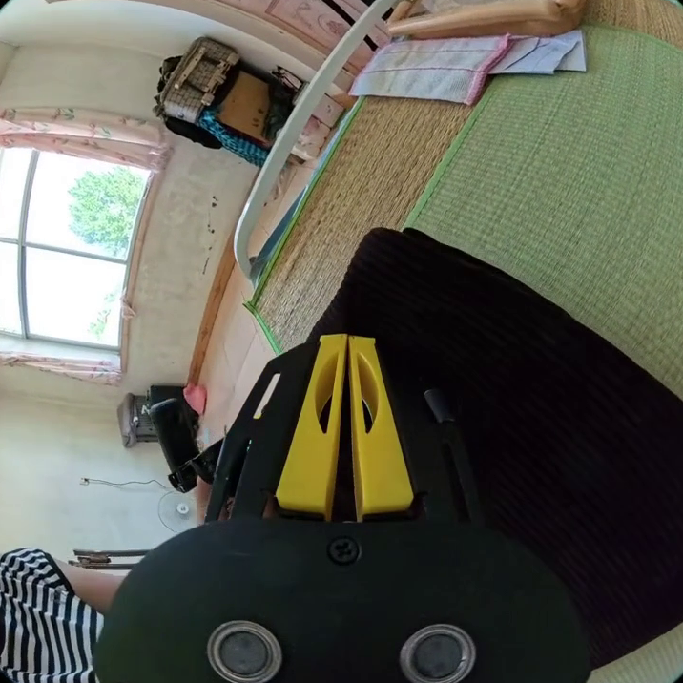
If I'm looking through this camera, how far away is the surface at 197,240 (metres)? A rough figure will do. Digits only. 2.7
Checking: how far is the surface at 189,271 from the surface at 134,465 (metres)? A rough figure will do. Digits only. 2.9
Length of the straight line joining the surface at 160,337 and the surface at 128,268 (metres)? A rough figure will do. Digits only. 1.0
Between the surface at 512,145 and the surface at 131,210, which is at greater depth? surface at 131,210
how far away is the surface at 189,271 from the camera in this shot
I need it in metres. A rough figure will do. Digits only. 2.9
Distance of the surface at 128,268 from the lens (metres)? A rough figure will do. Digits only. 2.5
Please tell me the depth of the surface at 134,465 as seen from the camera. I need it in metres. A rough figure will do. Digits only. 2.9
